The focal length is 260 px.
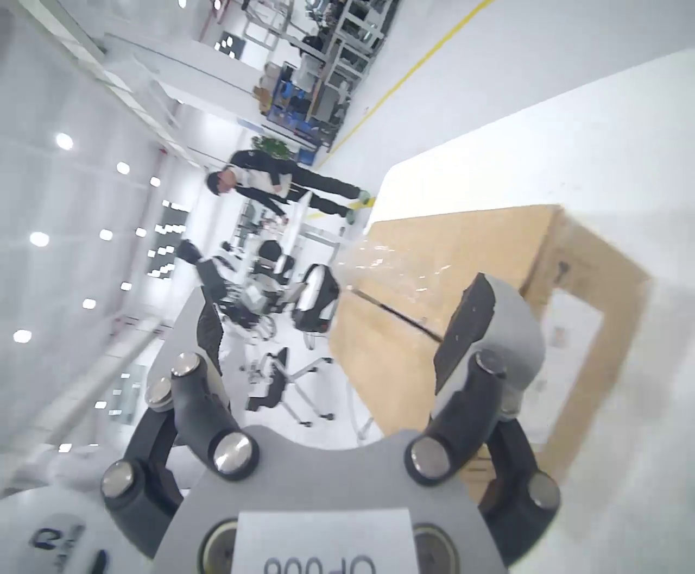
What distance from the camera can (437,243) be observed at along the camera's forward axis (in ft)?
0.892

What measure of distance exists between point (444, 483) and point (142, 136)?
738.5 centimetres

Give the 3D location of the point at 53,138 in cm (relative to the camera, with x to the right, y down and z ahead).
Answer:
(-392.2, -199.0, 332.1)

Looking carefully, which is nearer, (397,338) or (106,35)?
(397,338)

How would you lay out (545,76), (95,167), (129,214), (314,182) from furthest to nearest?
(129,214), (95,167), (314,182), (545,76)

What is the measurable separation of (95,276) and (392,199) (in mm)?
6372

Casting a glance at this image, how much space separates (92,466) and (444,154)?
3.161 ft

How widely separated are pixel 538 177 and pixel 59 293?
6.203 m

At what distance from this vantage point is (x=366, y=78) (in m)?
4.208

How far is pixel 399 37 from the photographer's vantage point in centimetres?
319.4

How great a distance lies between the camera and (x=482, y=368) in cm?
7.4

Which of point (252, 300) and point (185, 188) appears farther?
point (185, 188)

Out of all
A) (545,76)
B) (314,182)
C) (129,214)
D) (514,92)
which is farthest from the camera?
(129,214)

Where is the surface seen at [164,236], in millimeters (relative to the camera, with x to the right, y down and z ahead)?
(-4070, -1043, 6149)

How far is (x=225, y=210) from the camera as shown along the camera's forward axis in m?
6.496

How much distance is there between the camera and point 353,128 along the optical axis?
4022 millimetres

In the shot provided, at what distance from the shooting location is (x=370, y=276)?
393 mm

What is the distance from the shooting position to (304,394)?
2.503 m

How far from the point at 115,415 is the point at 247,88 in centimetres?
734.1

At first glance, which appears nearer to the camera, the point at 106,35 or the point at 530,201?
the point at 530,201

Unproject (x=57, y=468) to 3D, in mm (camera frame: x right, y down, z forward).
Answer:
(-505, 345, 428)

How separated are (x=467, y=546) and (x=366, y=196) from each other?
2.754 meters

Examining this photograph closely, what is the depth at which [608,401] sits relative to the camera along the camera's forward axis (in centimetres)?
21.9
